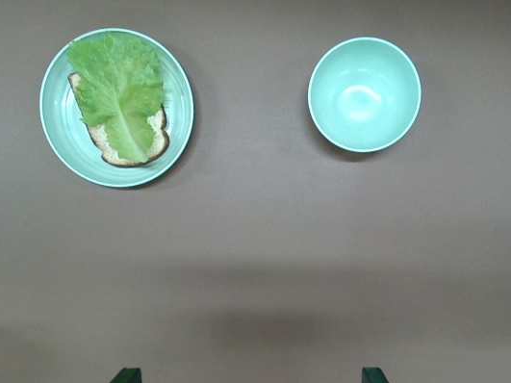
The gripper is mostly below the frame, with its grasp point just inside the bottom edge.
Operator: Before approaching the pale green bowl at column 364, row 91, how far must I move horizontally and vertically to be lined up? Answer in a sentence.
Robot: Move the gripper 0.124 m right and 0.219 m up.
Operator: I need the offset from my fingertips to the lettuce leaf along my own left/right, up/down and forward/back axes. Reply in plain English.
Robot: 0.185 m left, 0.214 m up and 0.319 m forward in the hand's frame.
